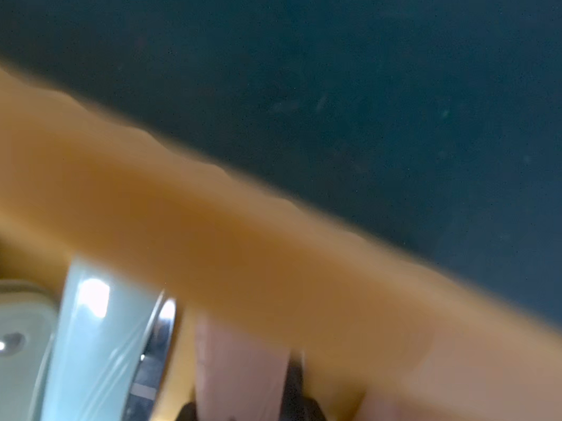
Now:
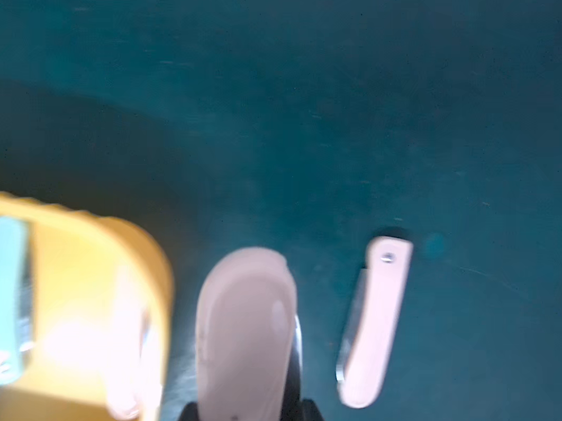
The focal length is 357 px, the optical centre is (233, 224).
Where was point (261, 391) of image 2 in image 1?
moved
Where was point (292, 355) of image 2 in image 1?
moved
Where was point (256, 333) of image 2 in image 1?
moved
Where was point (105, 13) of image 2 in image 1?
out of view
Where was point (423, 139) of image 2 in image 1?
out of view
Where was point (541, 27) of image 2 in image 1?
out of view
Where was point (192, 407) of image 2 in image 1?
on the gripper
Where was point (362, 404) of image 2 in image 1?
out of view
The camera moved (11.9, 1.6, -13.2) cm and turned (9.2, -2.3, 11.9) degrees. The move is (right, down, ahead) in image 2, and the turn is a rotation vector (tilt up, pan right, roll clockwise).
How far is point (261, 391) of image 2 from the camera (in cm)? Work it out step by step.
Same point in image 1: it moved, so can't triangulate
Estimated depth ≈ 8.1 cm
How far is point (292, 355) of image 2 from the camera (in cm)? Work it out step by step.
Same point in image 1: it moved, so can't triangulate
Estimated depth ≈ 8.5 cm
